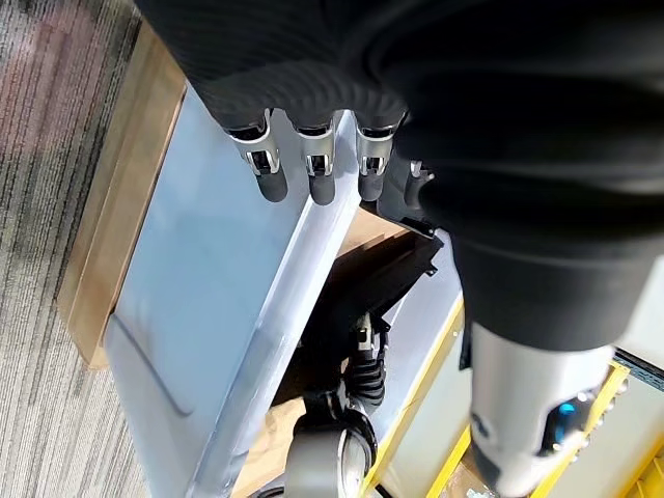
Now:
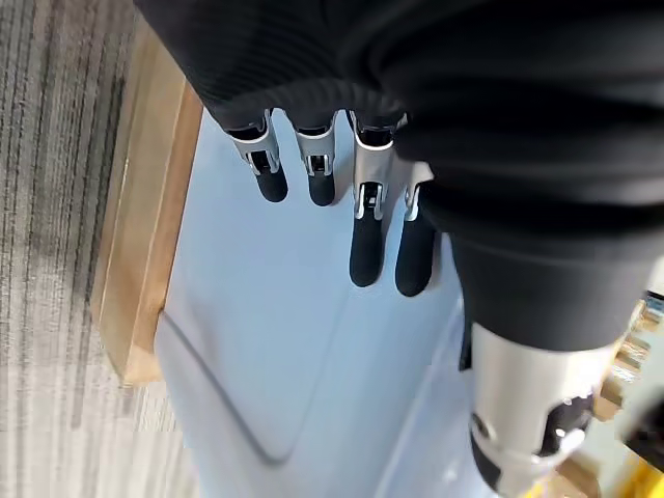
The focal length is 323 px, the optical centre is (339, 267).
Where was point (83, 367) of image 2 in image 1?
[44, 353]
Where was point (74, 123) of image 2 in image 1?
[61, 160]
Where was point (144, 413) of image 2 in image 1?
[93, 396]
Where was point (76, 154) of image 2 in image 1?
[60, 183]
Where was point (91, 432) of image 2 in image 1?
[44, 410]
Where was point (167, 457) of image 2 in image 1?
[109, 436]
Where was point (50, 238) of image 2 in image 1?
[30, 247]
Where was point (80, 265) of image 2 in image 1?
[52, 269]
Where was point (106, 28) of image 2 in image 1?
[95, 90]
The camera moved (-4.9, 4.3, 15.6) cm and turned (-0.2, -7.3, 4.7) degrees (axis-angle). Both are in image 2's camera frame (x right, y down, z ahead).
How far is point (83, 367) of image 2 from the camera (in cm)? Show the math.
Same point in image 1: (44, 353)
Lens distortion: small
Corrected for the turn = (44, 353) rotated by (0.2, 7.3, -4.7) degrees = (119, 364)
Shift in x = 119 - 83 = 36 px
Pixels from centre = 119 - 339 = -220 px
Depth = (focal length · move right - pixels from centre · move ahead) / shift = (323 · (-4.9) - (-220) · 15.6) / 36 = (-1582.7 - (-3432)) / 36 = 1849.3 / 36 = 51.4 cm
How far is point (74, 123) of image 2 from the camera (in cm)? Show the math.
Same point in image 1: (61, 160)
Lens distortion: small
Corrected for the turn = (61, 160) rotated by (0.2, 7.3, -4.7) degrees = (119, 188)
Shift in y = 188 - 123 = 65 px
Pixels from centre = 188 - 267 = -79 px
Depth = (focal length · move down - pixels from centre · move ahead) / shift = (323 · 4.3 - (-79) · 15.6) / 65 = (1388.9 - (-1232.4)) / 65 = 2621.3 / 65 = 40.3 cm
